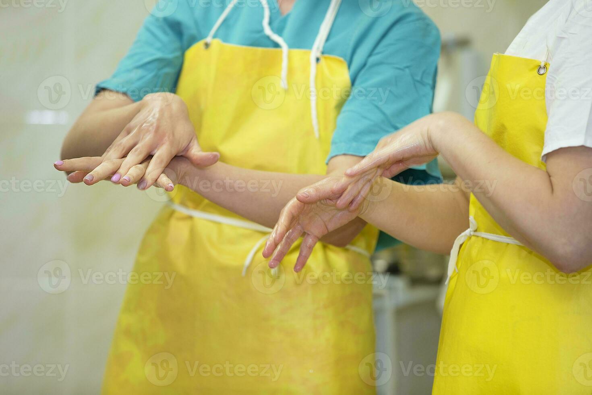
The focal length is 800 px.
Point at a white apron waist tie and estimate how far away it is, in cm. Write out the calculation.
Location: (245, 225)
Edges: (167, 202), (369, 256)
Size in the image = √((369 − 167)² + (256 − 202)²) = 209 px
True size ≈ 30.0 cm
Depth = focal length × true size ÷ size in the image = 800 × 30.0 ÷ 209 = 114.8 cm
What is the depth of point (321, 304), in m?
1.115
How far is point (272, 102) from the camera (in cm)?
115.5
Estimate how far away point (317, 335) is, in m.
1.106
